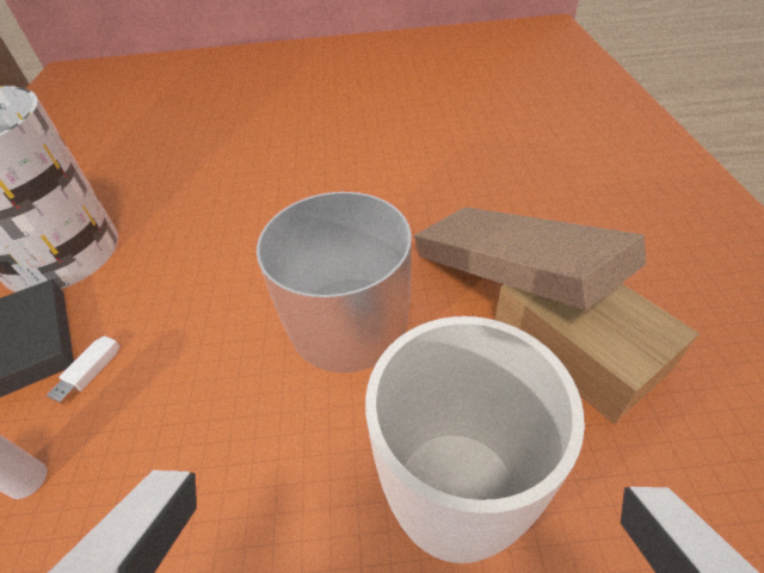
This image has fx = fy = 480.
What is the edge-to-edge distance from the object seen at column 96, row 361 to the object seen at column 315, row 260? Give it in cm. 11.4
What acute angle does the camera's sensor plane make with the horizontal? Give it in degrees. 42
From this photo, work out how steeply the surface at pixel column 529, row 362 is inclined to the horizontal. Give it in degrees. 90
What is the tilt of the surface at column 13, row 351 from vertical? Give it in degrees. 90
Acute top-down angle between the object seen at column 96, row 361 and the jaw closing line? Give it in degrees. 68
